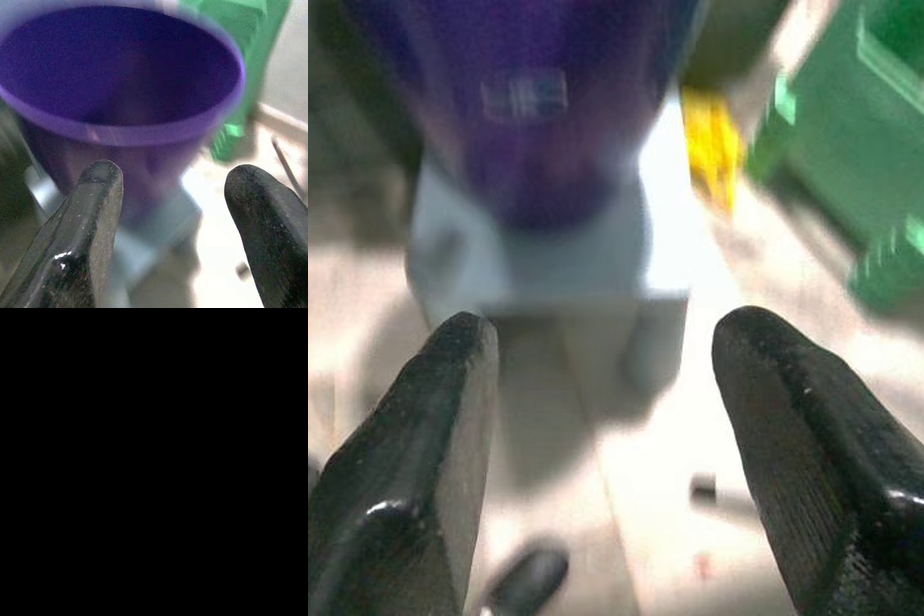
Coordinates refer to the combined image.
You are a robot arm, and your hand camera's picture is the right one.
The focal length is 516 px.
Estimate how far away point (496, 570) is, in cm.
66.9
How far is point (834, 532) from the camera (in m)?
0.061
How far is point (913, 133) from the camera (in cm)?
57.3
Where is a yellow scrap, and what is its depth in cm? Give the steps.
Pixel: (712, 138)
Edge pixels: (709, 94), (724, 215)
Apparent size = √((724 − 709)² + (215 − 94)²) = 122 px
Real size ≈ 21.1 cm
Depth = focal length × real size / apparent size = 516 × 21.1 / 122 = 89.2 cm
